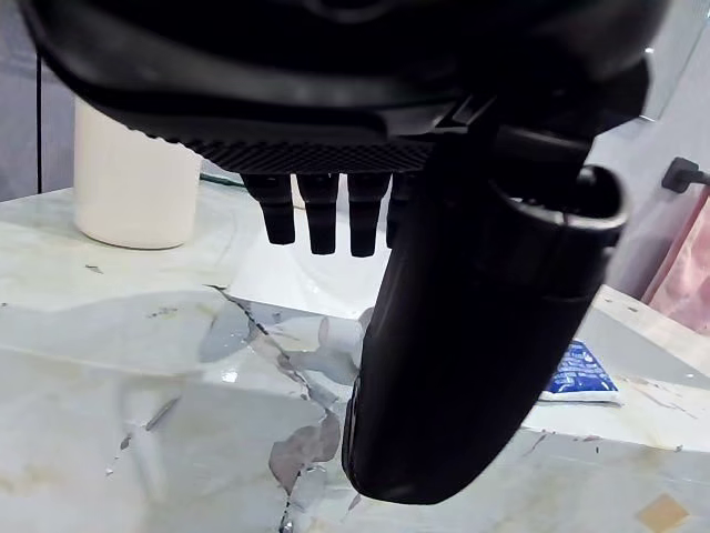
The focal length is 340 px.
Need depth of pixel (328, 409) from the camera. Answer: Maybe 14.1 centimeters.
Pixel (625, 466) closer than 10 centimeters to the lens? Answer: no
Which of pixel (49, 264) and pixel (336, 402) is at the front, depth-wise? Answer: pixel (336, 402)
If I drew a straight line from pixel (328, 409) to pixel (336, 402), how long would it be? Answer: roughly 0.4 centimeters
